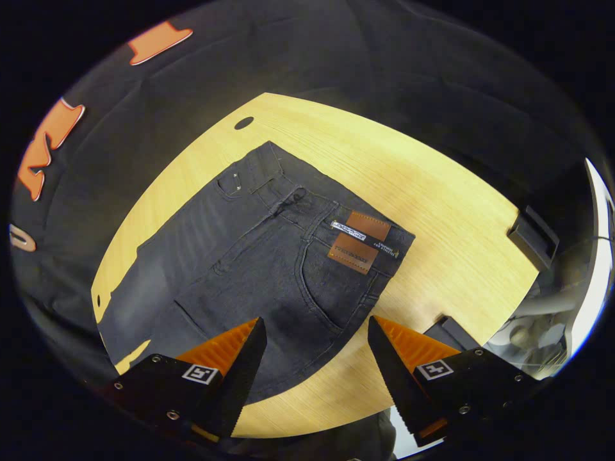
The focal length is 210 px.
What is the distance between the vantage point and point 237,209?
0.863 ft

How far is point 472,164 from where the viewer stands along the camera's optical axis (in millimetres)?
592

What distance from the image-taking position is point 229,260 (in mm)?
235

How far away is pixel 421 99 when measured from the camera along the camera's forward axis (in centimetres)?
45.5

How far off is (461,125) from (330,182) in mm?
656

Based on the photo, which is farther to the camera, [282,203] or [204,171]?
[204,171]

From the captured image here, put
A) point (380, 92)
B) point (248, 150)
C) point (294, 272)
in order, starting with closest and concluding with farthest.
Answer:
point (294, 272), point (248, 150), point (380, 92)

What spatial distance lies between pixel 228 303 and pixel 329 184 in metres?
0.201

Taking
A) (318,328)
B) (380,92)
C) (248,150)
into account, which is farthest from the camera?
(380,92)

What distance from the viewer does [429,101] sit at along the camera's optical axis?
1.468ft

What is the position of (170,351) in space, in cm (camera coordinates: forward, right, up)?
(20.5, -21.3, -20.9)

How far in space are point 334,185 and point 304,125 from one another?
167 mm

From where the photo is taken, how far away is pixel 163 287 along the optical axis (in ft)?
0.829

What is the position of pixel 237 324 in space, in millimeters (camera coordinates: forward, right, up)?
(197, -78, -118)

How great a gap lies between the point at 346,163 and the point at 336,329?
222 mm

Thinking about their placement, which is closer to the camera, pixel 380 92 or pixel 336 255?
pixel 336 255

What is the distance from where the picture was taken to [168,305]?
237 millimetres

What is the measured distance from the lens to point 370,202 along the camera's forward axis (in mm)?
220

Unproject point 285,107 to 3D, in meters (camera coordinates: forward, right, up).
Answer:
(0.363, -0.048, 0.299)

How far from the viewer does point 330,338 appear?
170mm

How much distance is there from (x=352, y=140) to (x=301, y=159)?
3.20 inches

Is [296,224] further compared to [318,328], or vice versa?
[296,224]

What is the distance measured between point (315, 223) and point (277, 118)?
290 millimetres
